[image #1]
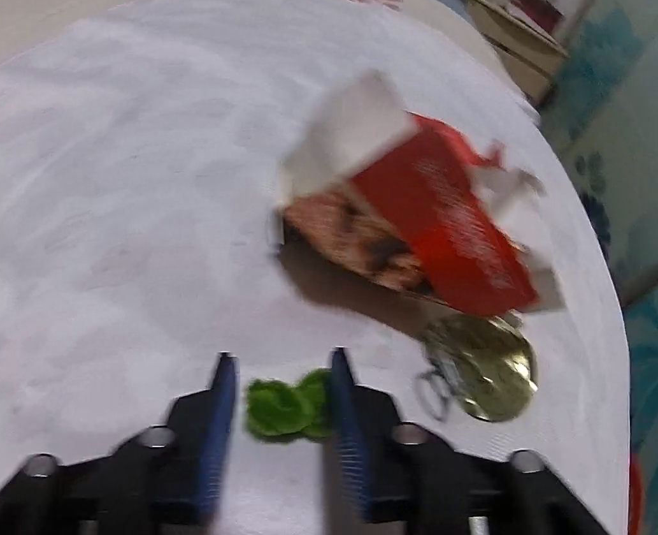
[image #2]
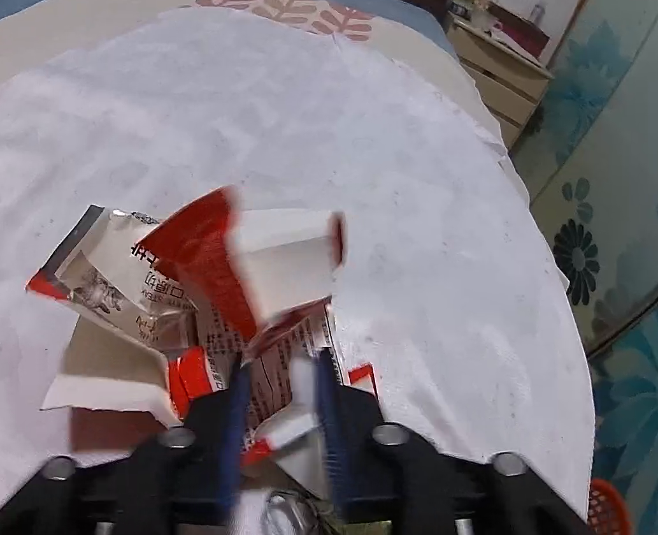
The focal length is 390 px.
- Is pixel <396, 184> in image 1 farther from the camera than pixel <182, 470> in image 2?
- yes
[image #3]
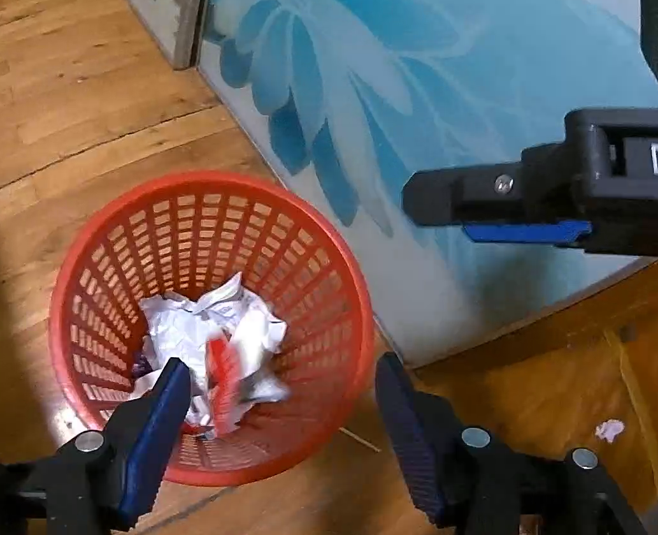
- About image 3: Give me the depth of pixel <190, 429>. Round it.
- roughly 42cm
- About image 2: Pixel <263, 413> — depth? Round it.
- roughly 12cm
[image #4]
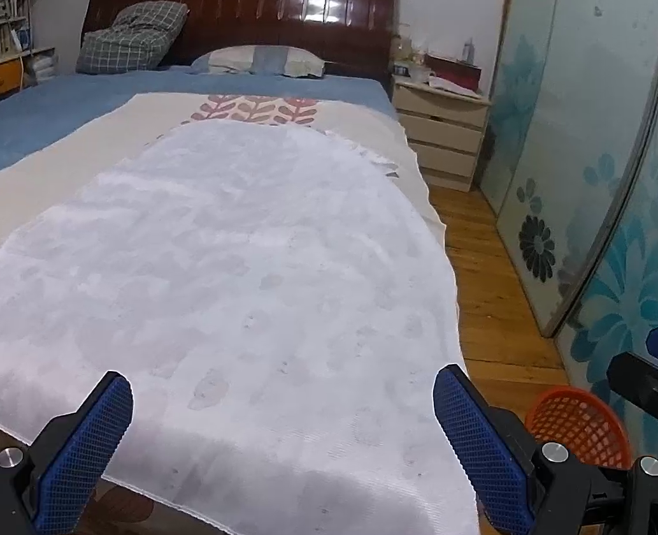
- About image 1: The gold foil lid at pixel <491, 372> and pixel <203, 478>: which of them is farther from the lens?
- the gold foil lid at pixel <491, 372>
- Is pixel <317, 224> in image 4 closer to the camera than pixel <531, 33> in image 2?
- yes
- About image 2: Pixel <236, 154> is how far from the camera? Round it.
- roughly 28cm
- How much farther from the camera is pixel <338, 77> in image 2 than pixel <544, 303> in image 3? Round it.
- 8cm
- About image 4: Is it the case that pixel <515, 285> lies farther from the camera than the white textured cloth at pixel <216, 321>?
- yes
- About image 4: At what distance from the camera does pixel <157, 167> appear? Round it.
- roughly 65cm
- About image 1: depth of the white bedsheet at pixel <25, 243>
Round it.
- roughly 14cm
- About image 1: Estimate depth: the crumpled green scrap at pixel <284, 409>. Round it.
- roughly 11cm
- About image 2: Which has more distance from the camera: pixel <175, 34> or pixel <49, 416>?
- pixel <175, 34>
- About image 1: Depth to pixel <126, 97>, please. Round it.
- roughly 23cm
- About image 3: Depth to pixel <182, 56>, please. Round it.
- roughly 70cm
